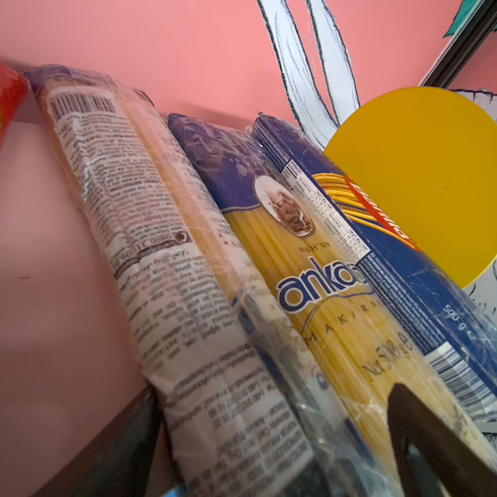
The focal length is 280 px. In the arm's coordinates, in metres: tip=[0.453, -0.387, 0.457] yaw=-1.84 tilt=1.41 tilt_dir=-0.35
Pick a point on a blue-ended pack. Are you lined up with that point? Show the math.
Blue-ended pack: pixel (464, 346)
Where the gripper would land if lowered vertically: (240, 433)
Offset right in the image: about 0.124 m
Offset up in the image: about 0.051 m
Image right, in the arm's axes = (cos(yaw), sin(yaw)) = (cos(-1.84), sin(-1.84)) = (-0.266, -0.964)
Image up, in the arm's axes = (-sin(yaw), cos(yaw)) = (0.964, -0.266)
Move = offset right * image right + offset up * image up = 0.124 * (-0.266, -0.964) + 0.051 * (0.964, -0.266) = (0.016, -0.133) m
Target = tip + move = (0.453, -0.387) + (0.016, -0.133) = (0.469, -0.520) m
Length of the move = sqrt(0.016^2 + (-0.133)^2) = 0.134 m
Lined up (within 0.02 m)? 0.134 >= 0.02, so no
